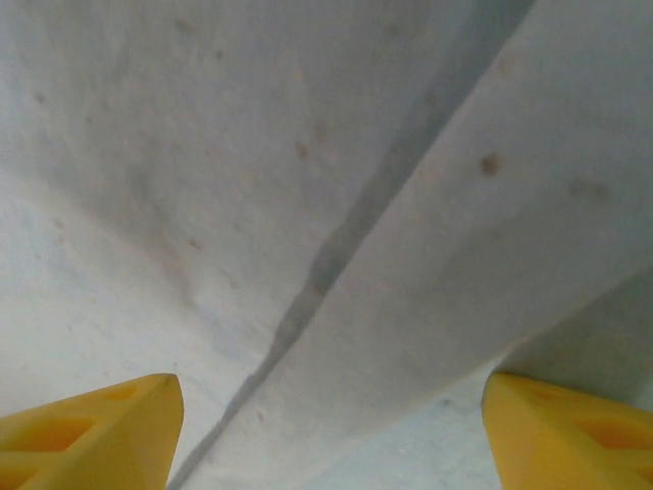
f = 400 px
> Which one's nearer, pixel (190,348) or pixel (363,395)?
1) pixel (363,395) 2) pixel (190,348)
1
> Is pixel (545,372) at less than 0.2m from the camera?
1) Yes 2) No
1
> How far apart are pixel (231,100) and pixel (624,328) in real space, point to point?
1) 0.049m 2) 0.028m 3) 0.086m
3
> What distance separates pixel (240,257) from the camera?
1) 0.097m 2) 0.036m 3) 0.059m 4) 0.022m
1
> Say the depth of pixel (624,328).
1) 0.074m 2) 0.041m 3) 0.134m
1
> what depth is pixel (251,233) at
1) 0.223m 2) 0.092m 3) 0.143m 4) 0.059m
2
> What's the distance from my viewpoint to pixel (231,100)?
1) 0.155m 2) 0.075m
2
